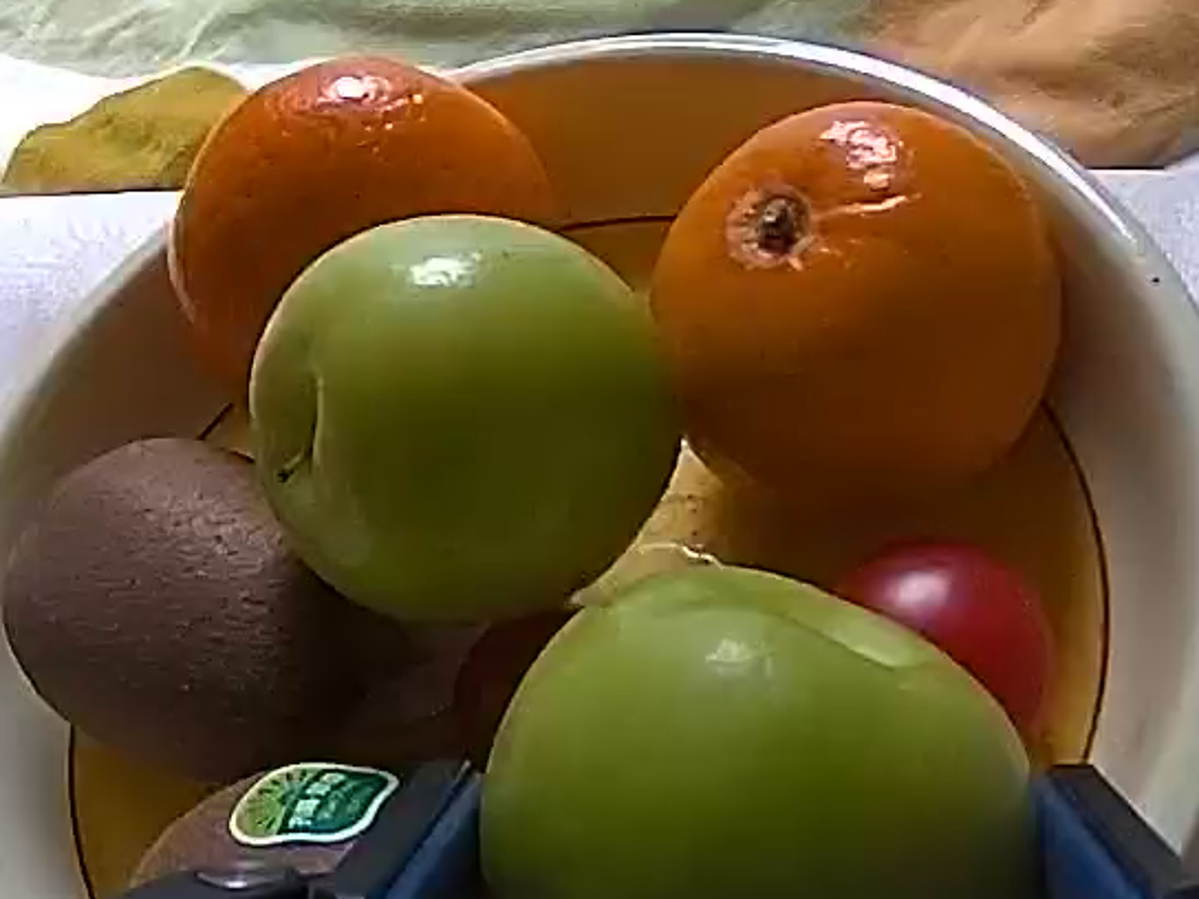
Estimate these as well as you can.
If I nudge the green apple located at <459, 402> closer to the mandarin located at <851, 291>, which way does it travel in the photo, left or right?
right
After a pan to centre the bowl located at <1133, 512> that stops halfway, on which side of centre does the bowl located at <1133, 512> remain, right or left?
right
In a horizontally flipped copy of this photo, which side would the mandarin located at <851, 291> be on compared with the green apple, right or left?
left
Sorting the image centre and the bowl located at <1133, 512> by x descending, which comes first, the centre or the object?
the object
